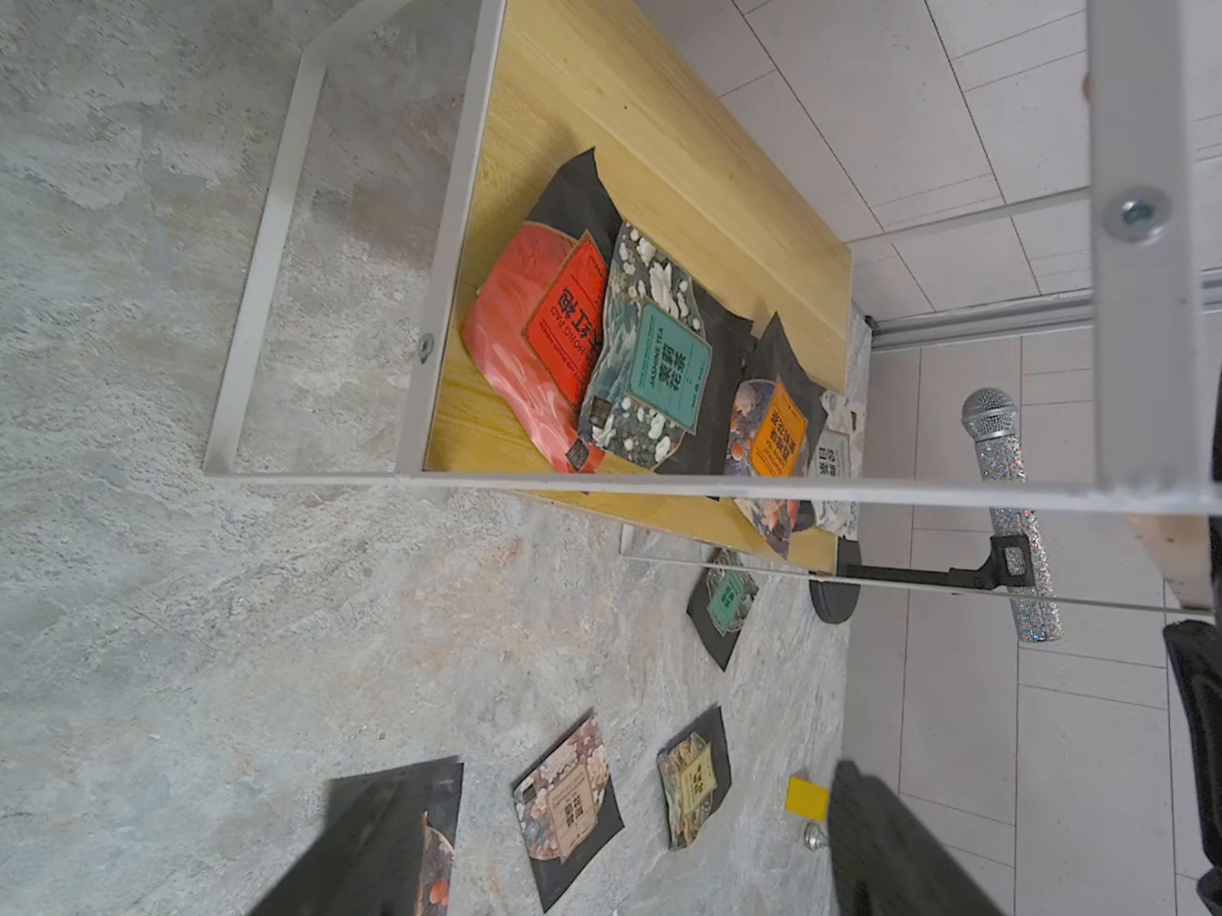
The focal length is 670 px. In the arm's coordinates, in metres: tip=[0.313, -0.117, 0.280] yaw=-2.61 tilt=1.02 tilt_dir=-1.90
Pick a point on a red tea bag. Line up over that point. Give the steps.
Red tea bag: pixel (540, 342)
Where the gripper would land: (102, 614)
Gap right in the image ≈ 0.070 m
Gap up in the image ≈ 0.088 m
Image right, in the arm's axes = (cos(yaw), sin(yaw)) = (cos(-2.61), sin(-2.61)) = (-0.862, -0.507)
Image up, in the arm's axes = (-sin(yaw), cos(yaw)) = (0.507, -0.862)
Move = gap right × image right + gap up × image up = 0.070 × (-0.862, -0.507) + 0.088 × (0.507, -0.862) = (-0.016, -0.111) m
New position = tip + move = (0.313, -0.117) + (-0.016, -0.111) = (0.297, -0.228) m
Length of the move = √((-0.016)² + (-0.111)²) = 0.112 m
Lined up to begin with (within 0.02 m)? 0.112 ≥ 0.02, so no
